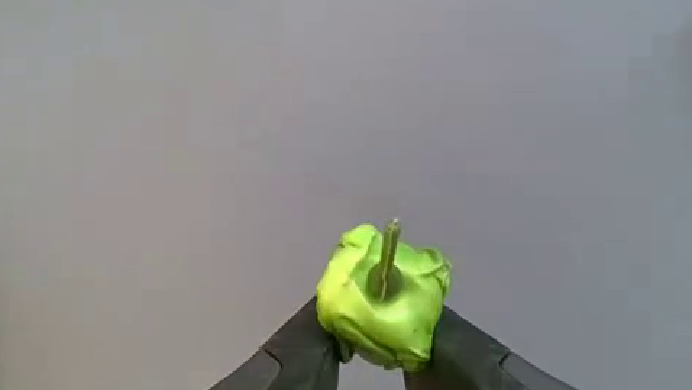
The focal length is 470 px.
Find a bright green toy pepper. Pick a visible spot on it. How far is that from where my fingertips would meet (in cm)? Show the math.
Where the fingertips would meet: pixel (375, 311), depth ≈ 11.0 cm
Bright green toy pepper: pixel (382, 287), depth ≈ 8.1 cm
Forward = object depth − fingertip depth = 8.1 − 11.0 = -2.9 cm
Right of the fingertips ≈ -0.1 cm
Down from the fingertips ≈ -0.9 cm
Total distance = √(forward² + right² + down²) = √((-2.9)² + (-0.1)² + (-0.9)²) = 3.0 cm
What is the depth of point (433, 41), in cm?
16.2
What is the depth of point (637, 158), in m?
0.165
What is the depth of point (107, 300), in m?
0.197
